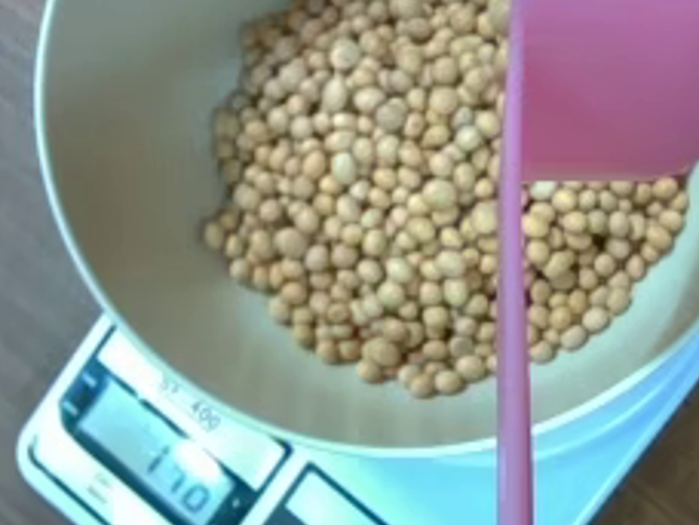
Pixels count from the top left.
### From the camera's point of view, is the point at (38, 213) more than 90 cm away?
No.

